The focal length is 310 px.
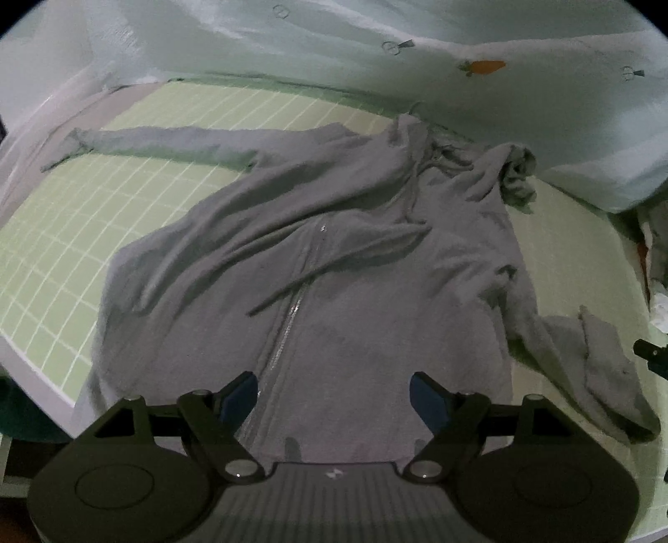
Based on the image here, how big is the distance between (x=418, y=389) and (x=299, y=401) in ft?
0.370

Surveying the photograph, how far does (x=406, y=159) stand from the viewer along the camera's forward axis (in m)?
0.340

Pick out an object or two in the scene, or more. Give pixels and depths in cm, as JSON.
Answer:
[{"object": "grey zip hoodie", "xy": [334, 259], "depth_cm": 25.5}, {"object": "green checked bed sheet", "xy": [84, 234], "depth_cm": 27.9}]

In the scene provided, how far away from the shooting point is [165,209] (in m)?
0.308

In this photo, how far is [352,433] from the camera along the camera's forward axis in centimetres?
20.1

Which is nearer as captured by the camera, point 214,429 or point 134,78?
point 214,429

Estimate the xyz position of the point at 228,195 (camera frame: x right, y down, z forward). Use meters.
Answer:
(-0.095, -0.096, 0.272)

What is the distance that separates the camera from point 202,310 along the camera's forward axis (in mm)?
232

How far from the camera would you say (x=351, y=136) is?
0.376 m

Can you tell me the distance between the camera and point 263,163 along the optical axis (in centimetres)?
32.6

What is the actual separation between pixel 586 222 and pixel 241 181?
58.2cm

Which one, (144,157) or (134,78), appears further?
(134,78)

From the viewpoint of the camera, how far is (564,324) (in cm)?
28.7

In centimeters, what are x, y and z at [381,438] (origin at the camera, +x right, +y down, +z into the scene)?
(3.6, 9.9, 19.9)

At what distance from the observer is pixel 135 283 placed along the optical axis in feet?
0.705

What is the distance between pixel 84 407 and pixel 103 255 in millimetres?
165

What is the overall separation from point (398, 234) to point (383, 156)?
5.73 inches

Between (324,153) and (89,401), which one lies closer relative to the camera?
(89,401)
